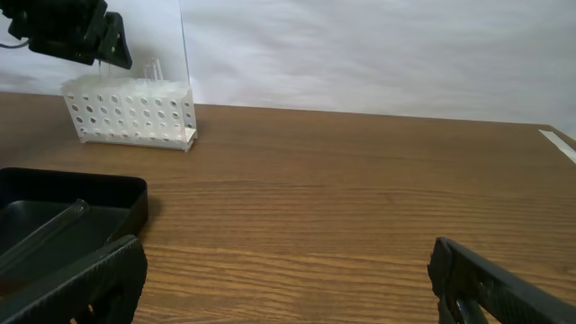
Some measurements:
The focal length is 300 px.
> Robot self-check: advance 200 mm in gripper direction; still short of the white perforated rack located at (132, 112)? Answer yes or no.
yes
> to reach the white perforated rack do the jaws go right? Answer yes or no.
no
